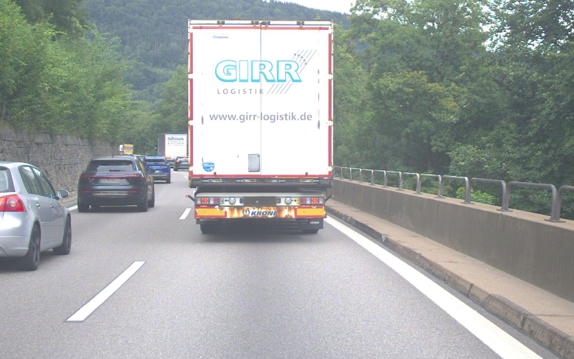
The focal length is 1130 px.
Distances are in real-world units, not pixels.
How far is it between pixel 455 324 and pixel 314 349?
192 cm

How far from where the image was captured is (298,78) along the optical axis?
1913 centimetres

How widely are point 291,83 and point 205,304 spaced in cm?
792

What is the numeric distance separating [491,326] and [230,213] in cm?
958

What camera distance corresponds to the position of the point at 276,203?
19.6 metres

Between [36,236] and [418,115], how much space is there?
4105 cm

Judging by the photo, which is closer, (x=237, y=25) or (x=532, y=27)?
(x=237, y=25)

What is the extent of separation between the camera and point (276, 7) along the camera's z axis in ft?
62.7

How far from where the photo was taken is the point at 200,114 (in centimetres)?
1915

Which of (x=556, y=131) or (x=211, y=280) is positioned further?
(x=556, y=131)

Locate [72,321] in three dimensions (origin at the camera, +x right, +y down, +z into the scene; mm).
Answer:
(-2030, 1335, 10668)

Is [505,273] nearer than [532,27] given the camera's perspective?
Yes

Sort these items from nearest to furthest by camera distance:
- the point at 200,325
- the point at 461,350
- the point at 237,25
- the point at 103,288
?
the point at 461,350
the point at 200,325
the point at 103,288
the point at 237,25

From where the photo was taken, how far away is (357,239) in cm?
2136

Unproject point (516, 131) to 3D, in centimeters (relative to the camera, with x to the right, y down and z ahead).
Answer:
(740, -155, 3622)

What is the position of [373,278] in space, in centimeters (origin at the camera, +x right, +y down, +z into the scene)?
(111, 127, 1447)

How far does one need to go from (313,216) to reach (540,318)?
9812 millimetres

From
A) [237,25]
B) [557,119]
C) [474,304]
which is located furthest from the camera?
[557,119]

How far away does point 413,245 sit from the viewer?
58.5ft

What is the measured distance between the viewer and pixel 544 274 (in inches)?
485

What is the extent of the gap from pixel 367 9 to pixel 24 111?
28.8m

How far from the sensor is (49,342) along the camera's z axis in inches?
369

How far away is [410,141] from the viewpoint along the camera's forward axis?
60.1 metres
